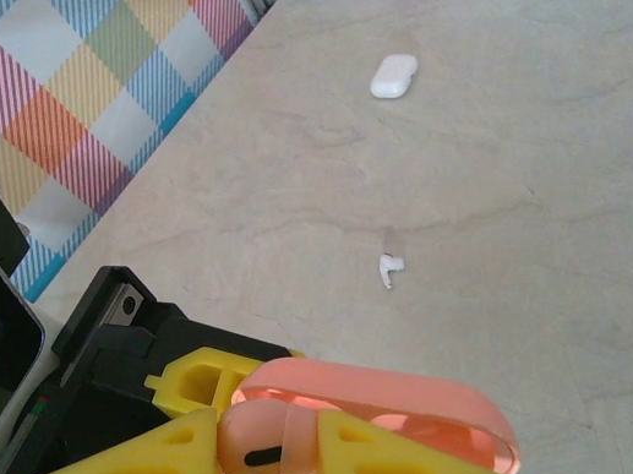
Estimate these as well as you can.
(1) To get the tool pointing straight at the pink earbud at (265, 435), which way do I go and by how much? I need it in cm. Tell me briefly.
Solution: Move 0.1 cm to the left and 0.6 cm up.
(2) camera to the pink earbud at (265, 435) distance pls
I need it in cm. Tell me briefly.
Solution: The depth is 8.5 cm.
